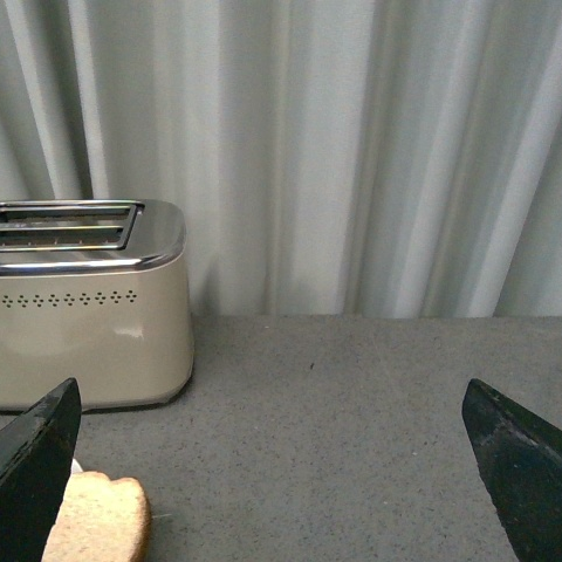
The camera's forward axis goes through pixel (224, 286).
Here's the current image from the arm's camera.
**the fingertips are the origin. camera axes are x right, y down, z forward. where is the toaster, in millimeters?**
(-156, -6, 308)

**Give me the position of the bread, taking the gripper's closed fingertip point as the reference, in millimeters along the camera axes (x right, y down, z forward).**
(-91, 133, 212)

